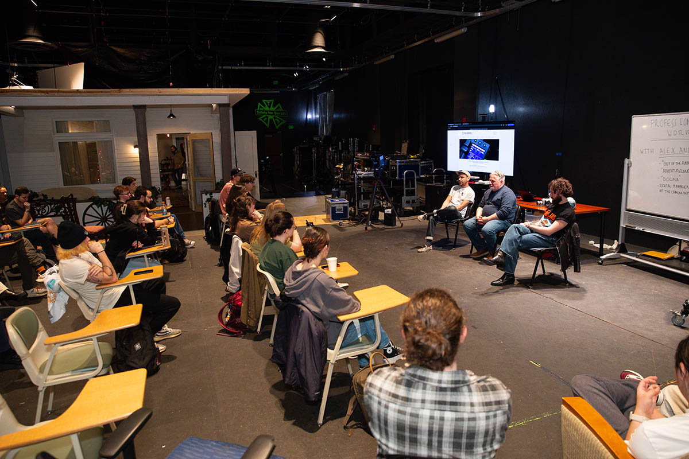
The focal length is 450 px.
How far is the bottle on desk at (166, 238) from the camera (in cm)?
595.7
